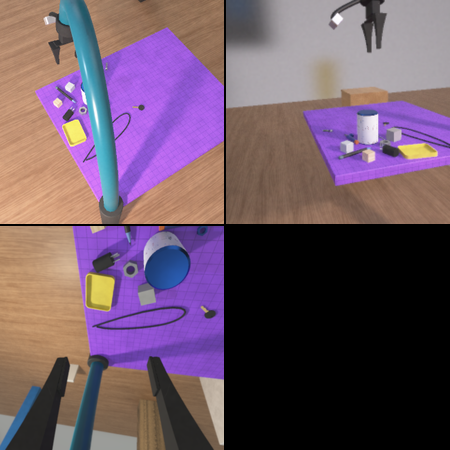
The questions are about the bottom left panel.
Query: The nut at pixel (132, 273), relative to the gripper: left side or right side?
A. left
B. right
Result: B.
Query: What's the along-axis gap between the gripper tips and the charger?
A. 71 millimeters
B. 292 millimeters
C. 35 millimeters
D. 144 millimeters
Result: B.
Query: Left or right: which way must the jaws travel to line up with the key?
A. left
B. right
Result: B.
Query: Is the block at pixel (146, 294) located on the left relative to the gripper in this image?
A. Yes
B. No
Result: B.
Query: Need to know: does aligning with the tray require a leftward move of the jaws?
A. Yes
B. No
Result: A.
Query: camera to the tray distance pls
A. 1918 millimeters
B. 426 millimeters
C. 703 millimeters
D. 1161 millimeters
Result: B.
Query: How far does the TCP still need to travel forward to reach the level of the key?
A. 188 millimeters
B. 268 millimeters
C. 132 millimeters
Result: B.
